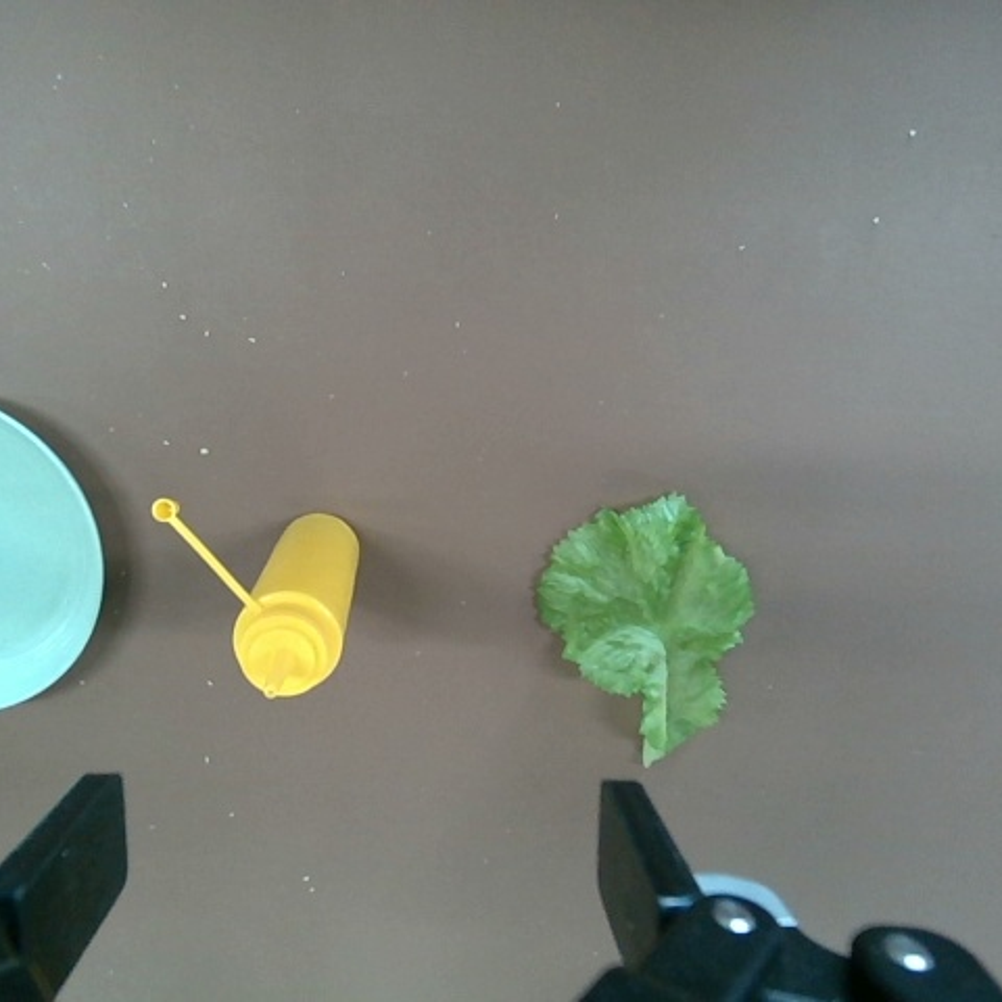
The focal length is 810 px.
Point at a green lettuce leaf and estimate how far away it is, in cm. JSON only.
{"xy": [648, 600], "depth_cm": 47.9}
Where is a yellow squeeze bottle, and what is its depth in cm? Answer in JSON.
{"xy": [289, 627], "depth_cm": 33.7}
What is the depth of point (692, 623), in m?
0.48
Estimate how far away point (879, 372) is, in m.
0.46
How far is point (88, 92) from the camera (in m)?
0.43
